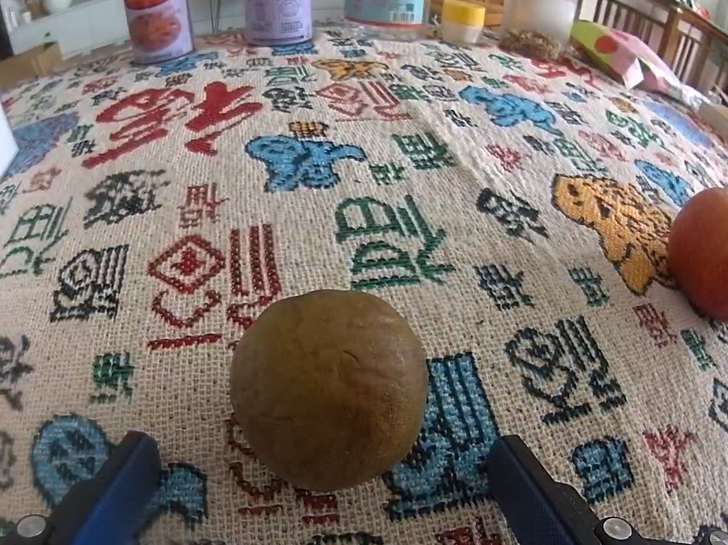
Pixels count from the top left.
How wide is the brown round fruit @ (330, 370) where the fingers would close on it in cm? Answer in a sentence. The brown round fruit @ (330, 370) is roughly 4.3 centimetres across.
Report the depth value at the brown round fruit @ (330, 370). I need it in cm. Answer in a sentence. The camera depth at the brown round fruit @ (330, 370) is 8.3 centimetres.
